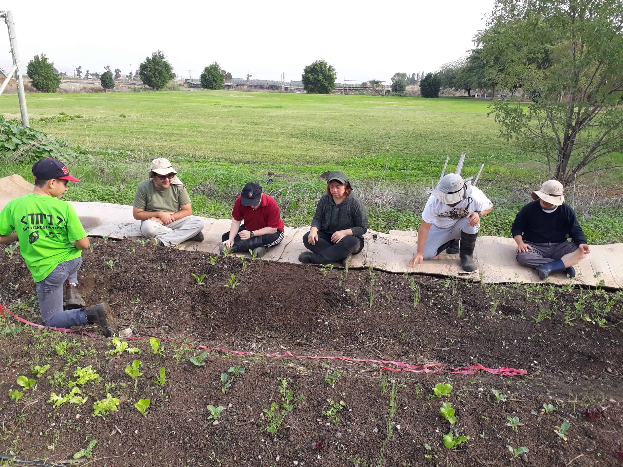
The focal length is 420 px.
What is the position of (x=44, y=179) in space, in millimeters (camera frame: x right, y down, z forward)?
(-1971, -400, 3135)

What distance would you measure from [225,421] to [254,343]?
103cm

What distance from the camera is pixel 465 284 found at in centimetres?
411

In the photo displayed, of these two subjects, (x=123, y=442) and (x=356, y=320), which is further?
(x=356, y=320)

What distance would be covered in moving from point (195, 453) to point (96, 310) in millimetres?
1498

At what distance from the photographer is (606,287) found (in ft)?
13.5

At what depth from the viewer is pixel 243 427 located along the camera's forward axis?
7.52ft

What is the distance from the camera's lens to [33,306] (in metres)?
3.70

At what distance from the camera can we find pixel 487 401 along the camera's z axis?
248 cm

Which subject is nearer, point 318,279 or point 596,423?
point 596,423

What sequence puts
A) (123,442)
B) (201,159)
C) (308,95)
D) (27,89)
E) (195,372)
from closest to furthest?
(123,442) < (195,372) < (201,159) < (27,89) < (308,95)

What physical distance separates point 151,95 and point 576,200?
1505 inches

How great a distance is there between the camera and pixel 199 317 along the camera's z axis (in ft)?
11.9

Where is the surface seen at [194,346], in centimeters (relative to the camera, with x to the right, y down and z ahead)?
(-88, 84, 316)

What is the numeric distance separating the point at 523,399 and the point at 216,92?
167ft

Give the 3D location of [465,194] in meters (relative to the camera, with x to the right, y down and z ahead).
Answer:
(1.60, -0.41, 4.41)

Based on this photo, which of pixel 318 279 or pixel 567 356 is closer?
pixel 567 356

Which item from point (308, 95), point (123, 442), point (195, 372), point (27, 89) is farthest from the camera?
point (308, 95)

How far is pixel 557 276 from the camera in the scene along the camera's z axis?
14.0ft

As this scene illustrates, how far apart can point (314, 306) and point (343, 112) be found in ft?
73.7

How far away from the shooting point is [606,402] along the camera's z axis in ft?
8.17

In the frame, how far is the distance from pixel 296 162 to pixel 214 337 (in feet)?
23.1

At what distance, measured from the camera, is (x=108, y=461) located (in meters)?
2.12
